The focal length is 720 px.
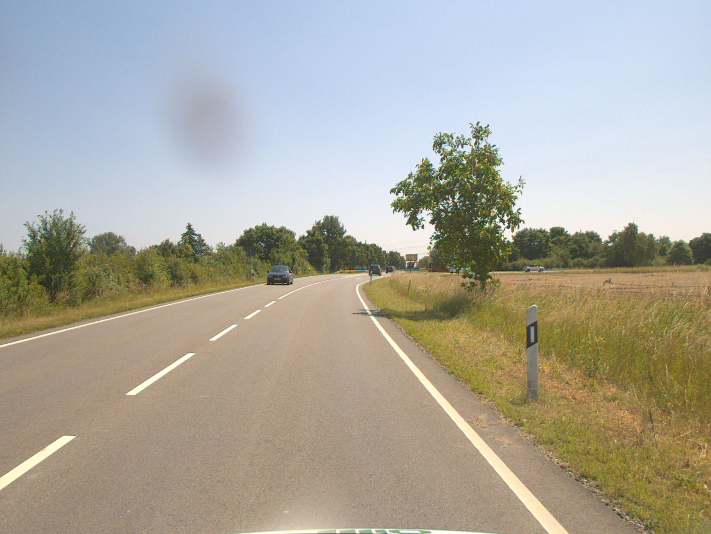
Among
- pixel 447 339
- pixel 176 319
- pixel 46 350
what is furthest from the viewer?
pixel 176 319

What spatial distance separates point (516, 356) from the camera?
42.0ft

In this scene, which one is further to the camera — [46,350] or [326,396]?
[46,350]

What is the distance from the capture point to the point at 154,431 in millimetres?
6480

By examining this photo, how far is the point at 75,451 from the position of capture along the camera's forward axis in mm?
5800

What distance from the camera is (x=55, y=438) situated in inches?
242

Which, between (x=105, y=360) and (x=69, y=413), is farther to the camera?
(x=105, y=360)

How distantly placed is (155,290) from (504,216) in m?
17.8

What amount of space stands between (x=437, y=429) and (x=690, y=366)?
3631 mm

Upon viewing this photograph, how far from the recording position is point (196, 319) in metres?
19.6

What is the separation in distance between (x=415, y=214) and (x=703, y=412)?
17272mm

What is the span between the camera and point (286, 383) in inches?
367

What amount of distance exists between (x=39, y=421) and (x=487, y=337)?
1064cm

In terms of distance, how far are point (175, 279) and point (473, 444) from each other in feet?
135

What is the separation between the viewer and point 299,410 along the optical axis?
7.56 metres

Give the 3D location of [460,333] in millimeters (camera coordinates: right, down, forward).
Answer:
(2466, 1500, 16913)

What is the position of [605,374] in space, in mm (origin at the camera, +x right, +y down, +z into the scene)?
(3479, 1429, 10087)

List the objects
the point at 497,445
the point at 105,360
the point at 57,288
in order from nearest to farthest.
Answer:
the point at 497,445
the point at 105,360
the point at 57,288

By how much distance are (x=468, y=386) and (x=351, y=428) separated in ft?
10.2

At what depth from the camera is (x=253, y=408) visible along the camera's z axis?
7.73 meters

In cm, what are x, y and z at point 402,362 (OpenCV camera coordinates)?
(75, 144, 1144)

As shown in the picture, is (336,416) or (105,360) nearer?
(336,416)

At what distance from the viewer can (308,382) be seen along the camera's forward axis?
9.33m
